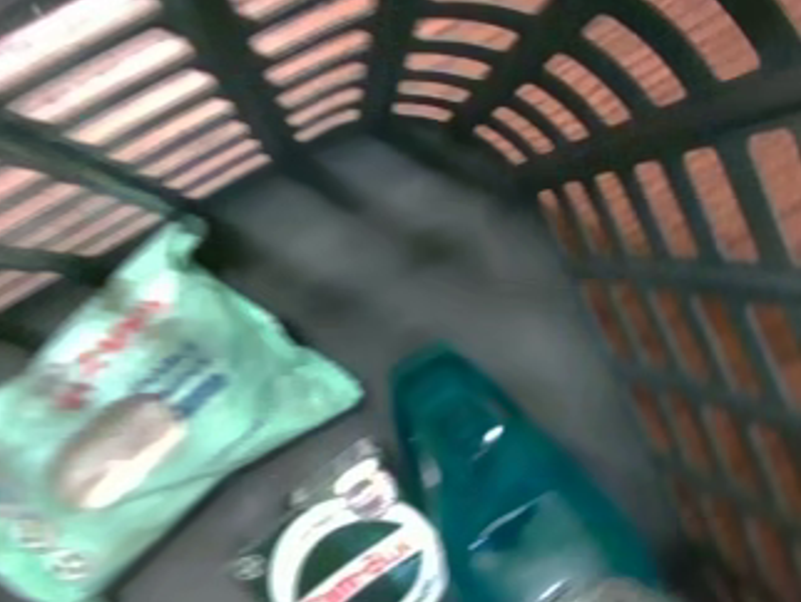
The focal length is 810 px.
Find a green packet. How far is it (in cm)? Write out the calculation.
Location: (167, 386)
Endpoints: (47, 341), (188, 511)
Apparent span = √((188 - 47)² + (511 - 341)²) = 221 px
Real span ≈ 6.6 cm
Distance = focal length × real span / apparent span = 810 × 6.6 / 221 = 24.2 cm
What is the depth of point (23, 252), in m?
0.194
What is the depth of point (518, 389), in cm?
28.0
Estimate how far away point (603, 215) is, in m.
0.210
